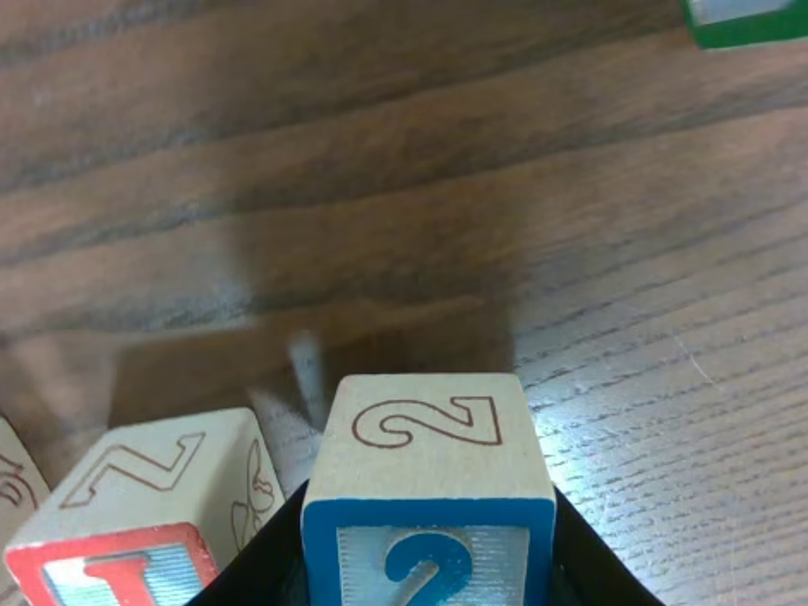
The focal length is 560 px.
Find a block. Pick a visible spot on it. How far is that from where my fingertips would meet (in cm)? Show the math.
Where the fingertips would meet: pixel (416, 506), depth ≈ 9.5 cm
Block: pixel (428, 515), depth ≈ 6.7 cm
Ahead = object depth − fingertip depth = 6.7 − 9.5 = -2.8 cm
Right of the fingertips ≈ 0.2 cm
Down from the fingertips ≈ -0.9 cm
Distance = √(ahead² + right² + down²) = √((-2.8)² + 0.2² + (-0.9)²) = 2.9 cm
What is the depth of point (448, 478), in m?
0.069
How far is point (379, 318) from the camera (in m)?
0.100
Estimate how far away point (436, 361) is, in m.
0.103
